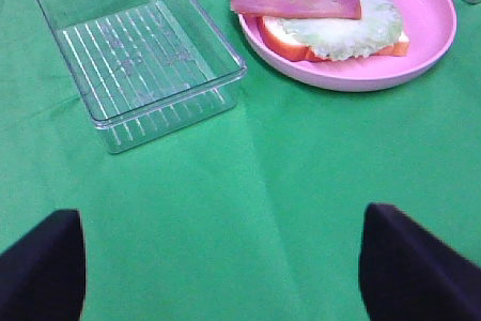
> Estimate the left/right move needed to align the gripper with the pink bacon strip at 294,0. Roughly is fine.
right: 8 cm
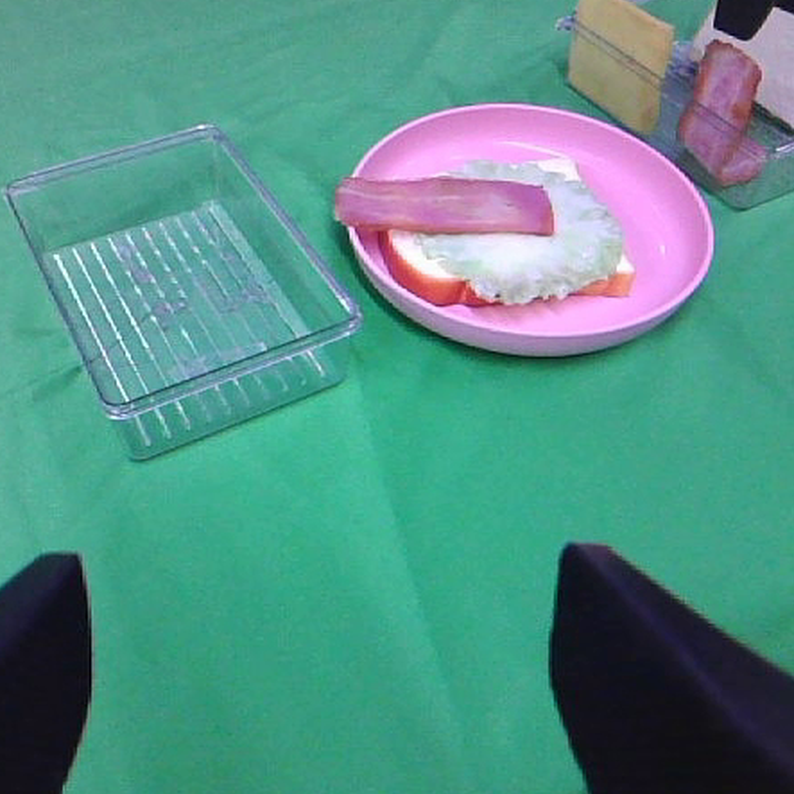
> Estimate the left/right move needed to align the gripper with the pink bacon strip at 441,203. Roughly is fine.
right: 8 cm
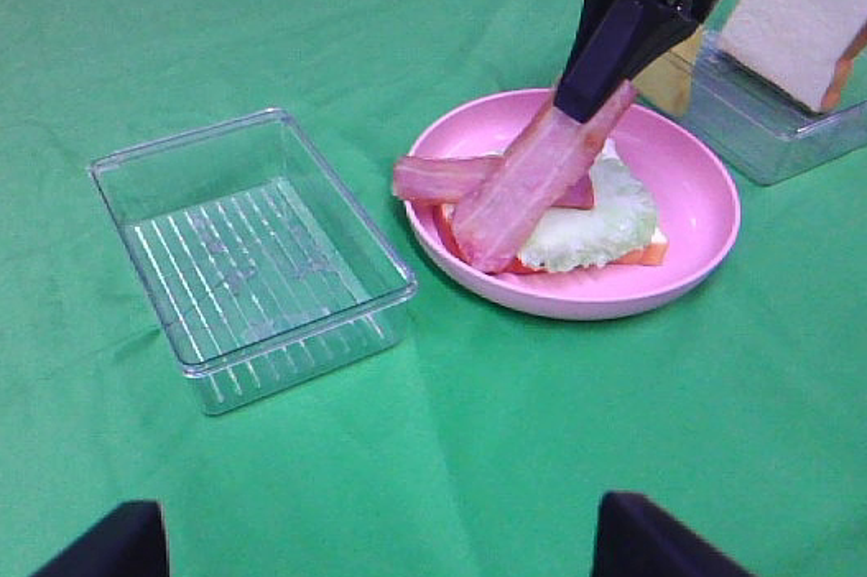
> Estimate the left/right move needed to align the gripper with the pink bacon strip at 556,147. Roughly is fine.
right: 11 cm
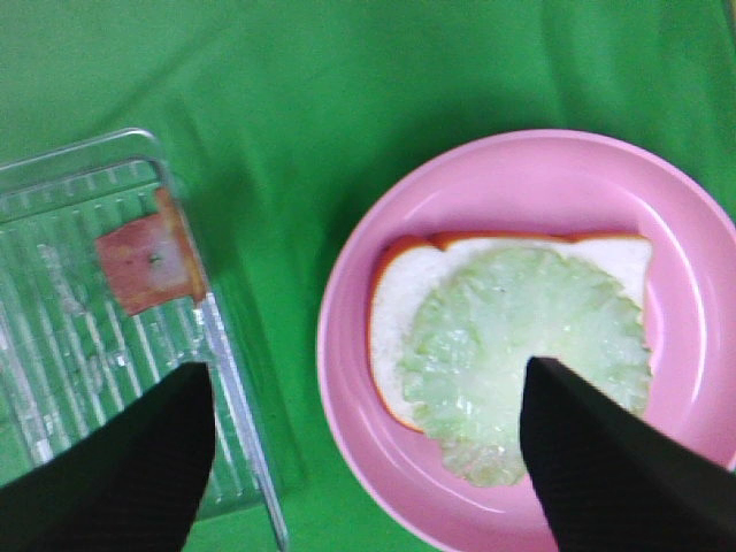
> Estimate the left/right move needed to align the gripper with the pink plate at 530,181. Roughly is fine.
right: 8 cm
